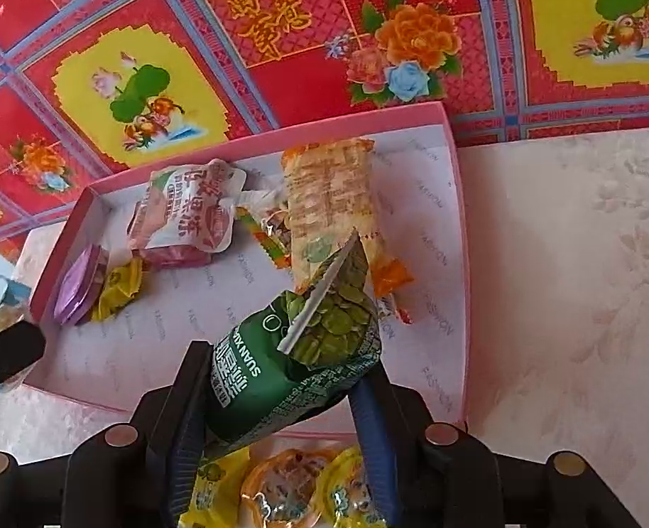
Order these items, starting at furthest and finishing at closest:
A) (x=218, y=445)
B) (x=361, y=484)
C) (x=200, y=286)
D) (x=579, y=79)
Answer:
1. (x=200, y=286)
2. (x=579, y=79)
3. (x=361, y=484)
4. (x=218, y=445)

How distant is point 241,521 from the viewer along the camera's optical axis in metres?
0.17

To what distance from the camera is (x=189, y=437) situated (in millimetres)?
82

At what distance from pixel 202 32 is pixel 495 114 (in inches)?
6.63

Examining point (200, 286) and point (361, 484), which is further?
point (200, 286)

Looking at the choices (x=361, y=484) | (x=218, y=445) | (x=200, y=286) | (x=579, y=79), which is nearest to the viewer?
(x=218, y=445)

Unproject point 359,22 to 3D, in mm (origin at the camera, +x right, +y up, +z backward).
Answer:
(19, 117, -189)

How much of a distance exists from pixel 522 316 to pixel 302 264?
10.0cm

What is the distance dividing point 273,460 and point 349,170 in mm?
132

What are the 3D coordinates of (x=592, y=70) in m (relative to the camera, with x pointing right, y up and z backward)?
(0.147, 0.100, -0.186)

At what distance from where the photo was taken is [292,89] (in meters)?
0.23

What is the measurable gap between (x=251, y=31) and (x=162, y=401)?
186 mm

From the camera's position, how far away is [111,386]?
0.23m

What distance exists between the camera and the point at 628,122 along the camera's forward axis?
0.689 ft

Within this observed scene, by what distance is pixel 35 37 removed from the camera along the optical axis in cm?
19.6

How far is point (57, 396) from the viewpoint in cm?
24.0

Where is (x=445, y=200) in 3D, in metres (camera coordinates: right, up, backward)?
(0.064, 0.032, -0.222)

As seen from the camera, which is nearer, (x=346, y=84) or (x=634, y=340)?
(x=634, y=340)

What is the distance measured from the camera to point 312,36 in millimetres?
199

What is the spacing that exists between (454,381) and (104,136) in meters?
0.27

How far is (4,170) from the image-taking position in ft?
1.00

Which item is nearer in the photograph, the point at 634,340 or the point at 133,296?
the point at 634,340

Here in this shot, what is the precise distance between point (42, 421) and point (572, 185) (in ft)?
1.17
